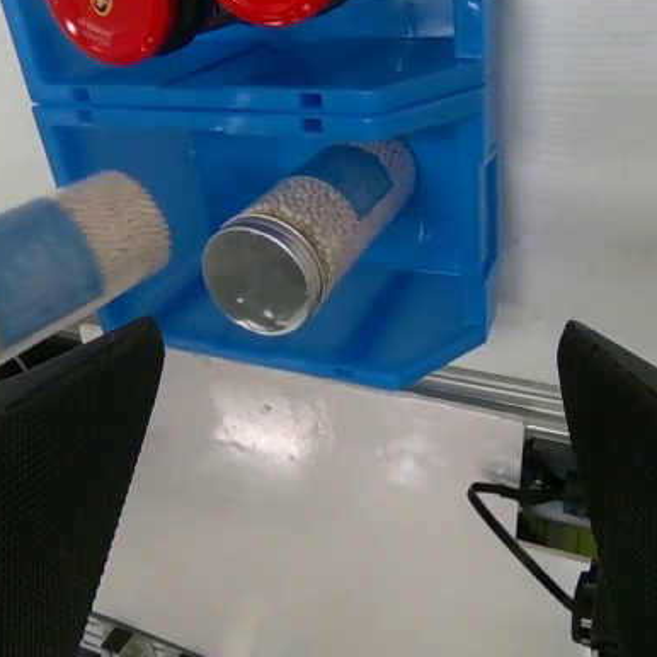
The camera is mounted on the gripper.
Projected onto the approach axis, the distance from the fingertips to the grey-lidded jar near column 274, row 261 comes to 10.5 centimetres.
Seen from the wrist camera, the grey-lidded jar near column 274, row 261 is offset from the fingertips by 4.4 centimetres left.
